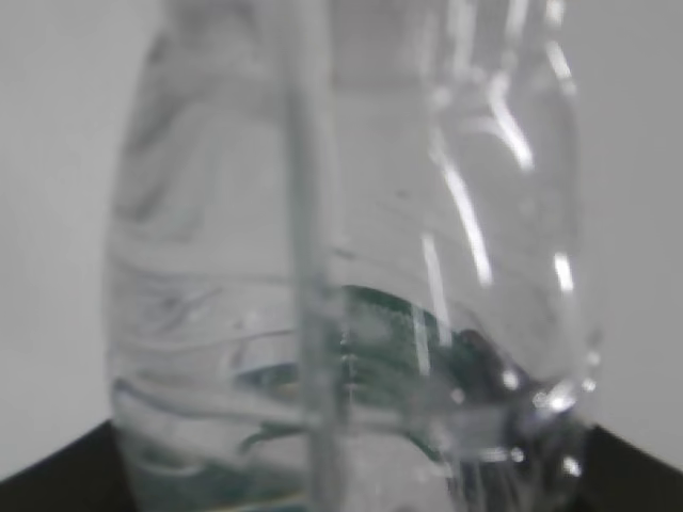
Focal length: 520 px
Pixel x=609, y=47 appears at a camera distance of 331 mm.
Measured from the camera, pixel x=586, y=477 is 66 mm away.
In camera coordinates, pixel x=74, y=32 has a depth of 355 mm.
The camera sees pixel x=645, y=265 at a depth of 321 mm.
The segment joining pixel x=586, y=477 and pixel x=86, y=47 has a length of 389 mm.
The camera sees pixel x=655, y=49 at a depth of 322 mm.
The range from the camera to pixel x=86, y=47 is 356 mm.
